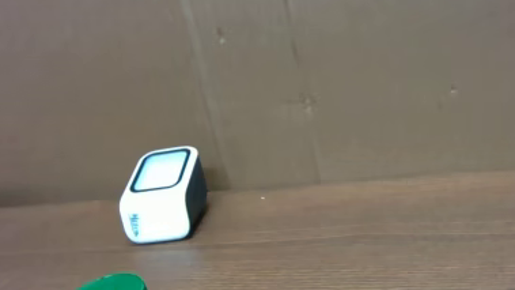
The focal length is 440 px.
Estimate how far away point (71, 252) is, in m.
0.59
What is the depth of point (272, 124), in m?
0.64
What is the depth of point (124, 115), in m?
0.69
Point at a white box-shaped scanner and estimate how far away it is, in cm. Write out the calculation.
Pixel: (162, 206)
Endpoints: (121, 199), (205, 190)
Size in pixels = sqrt((205 - 121)**2 + (199 - 190)**2) = 84 px
Actual size ~ 10.8 cm
Depth = focal length * actual size / size in pixels = 440 * 10.8 / 84 = 56.6 cm
